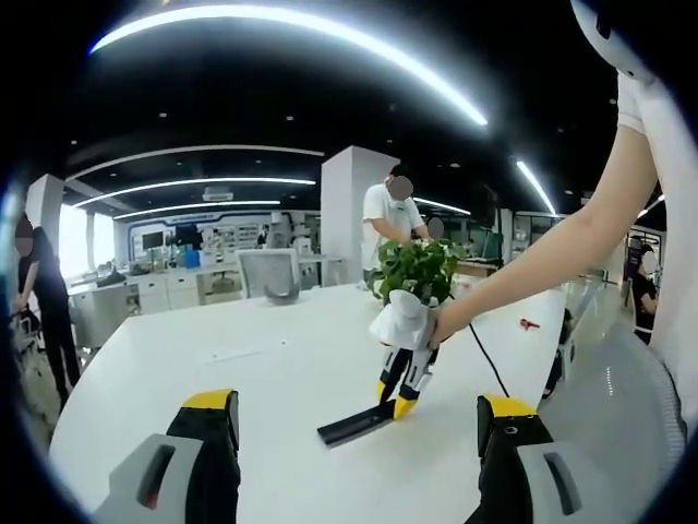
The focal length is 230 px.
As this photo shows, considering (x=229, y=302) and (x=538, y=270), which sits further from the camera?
(x=229, y=302)

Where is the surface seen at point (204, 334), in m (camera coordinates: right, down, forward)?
(-0.519, 0.169, 0.621)

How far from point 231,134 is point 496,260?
12.029 ft

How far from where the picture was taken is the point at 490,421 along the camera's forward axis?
77 millimetres

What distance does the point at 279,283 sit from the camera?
4.585 ft

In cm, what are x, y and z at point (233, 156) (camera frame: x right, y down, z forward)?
(-220.9, -220.1, 309.7)

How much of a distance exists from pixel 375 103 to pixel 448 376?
113.21 inches

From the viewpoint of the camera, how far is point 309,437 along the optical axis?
0.29 m

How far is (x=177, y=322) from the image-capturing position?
69.2 cm

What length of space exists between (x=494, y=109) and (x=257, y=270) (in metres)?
3.04

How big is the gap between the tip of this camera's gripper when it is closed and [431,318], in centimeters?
20.3

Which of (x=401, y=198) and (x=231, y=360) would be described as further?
(x=401, y=198)

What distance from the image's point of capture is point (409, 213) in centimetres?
181.8

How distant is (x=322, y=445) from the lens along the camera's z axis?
0.891ft

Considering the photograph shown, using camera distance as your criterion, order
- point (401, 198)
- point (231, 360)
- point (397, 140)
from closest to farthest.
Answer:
point (231, 360) → point (401, 198) → point (397, 140)

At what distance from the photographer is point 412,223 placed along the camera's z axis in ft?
6.07

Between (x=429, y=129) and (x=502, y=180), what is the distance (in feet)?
7.45

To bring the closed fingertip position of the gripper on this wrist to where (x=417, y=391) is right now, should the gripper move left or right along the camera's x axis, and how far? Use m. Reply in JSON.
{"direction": "right", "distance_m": 0.086}

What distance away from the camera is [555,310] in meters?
0.79

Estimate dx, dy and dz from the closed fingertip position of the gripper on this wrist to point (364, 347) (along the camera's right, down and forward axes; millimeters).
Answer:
(12, 119, 471)

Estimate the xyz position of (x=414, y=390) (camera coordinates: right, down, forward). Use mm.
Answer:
(80, 159, 312)

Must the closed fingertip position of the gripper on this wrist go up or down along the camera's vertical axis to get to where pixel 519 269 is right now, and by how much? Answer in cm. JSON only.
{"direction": "up", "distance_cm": 6.8}

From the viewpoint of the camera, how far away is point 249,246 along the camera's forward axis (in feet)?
16.01

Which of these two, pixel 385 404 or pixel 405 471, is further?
pixel 385 404

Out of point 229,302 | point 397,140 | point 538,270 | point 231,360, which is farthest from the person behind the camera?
point 397,140

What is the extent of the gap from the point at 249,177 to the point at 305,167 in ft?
4.01

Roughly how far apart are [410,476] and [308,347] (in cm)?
43.7
